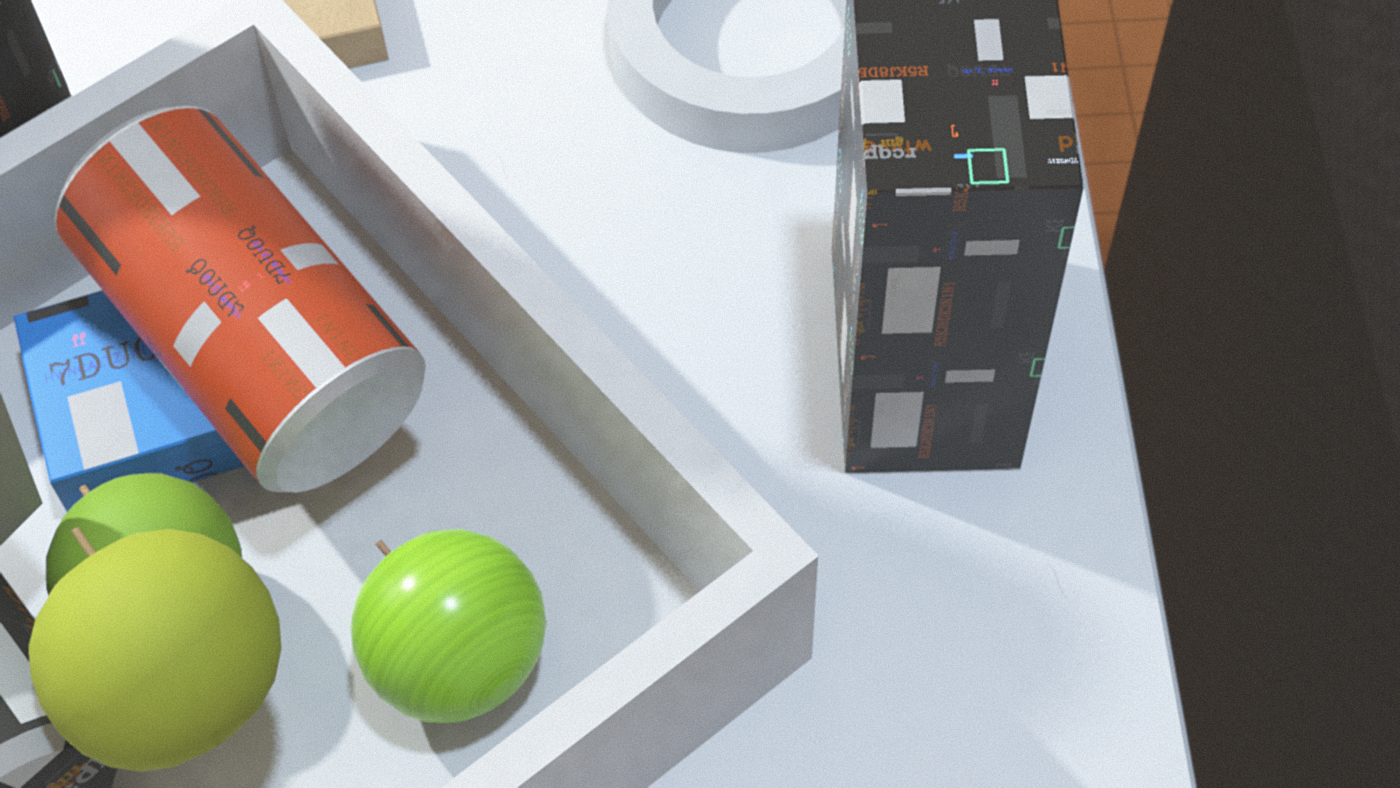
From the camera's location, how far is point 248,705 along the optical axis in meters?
0.61

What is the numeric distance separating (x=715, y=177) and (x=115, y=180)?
23.0 centimetres

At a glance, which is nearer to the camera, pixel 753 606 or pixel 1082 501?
pixel 753 606

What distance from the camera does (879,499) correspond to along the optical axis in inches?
28.92

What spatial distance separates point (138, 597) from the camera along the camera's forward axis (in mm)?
591

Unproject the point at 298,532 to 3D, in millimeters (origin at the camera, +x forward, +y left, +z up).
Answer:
(729, 137, -47)

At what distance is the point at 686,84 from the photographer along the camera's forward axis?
80.0 cm

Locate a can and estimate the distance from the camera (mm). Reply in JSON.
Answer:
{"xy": [239, 298], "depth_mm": 667}

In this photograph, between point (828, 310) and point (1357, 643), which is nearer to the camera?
point (828, 310)

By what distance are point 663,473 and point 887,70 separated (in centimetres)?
14.5

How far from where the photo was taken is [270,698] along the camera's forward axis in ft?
2.29

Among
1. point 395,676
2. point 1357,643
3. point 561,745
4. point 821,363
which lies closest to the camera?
point 561,745

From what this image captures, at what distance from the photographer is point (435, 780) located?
2.237 ft

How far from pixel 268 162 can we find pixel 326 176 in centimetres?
3.0

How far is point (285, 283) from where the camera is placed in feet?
2.20

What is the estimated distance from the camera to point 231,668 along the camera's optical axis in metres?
0.60

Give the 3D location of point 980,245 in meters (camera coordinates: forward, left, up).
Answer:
(0.623, -0.082, 0.043)

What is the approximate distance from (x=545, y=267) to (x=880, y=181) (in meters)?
0.22
